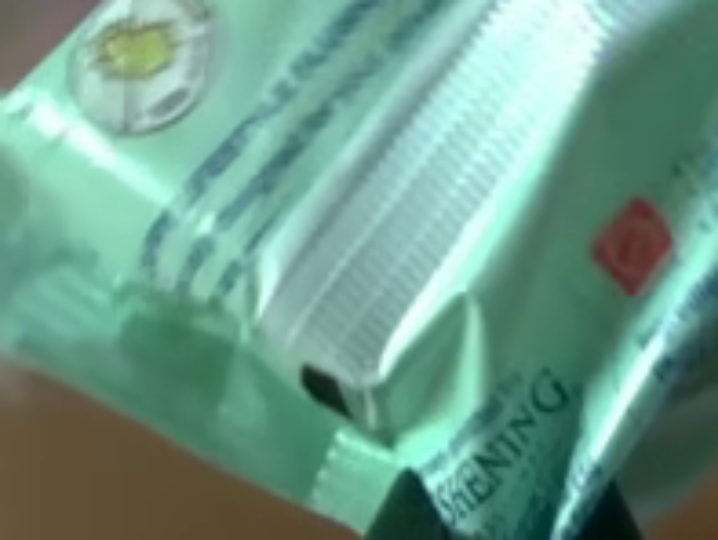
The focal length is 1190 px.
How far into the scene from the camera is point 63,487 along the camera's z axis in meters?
0.980

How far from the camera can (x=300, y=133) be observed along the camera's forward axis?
106 mm

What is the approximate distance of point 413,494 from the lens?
0.298ft

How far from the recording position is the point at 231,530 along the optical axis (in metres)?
1.012

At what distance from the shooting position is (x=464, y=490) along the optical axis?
8.9 cm

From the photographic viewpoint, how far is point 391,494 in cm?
9.2

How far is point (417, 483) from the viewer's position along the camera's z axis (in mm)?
94

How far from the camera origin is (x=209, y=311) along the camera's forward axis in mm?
108
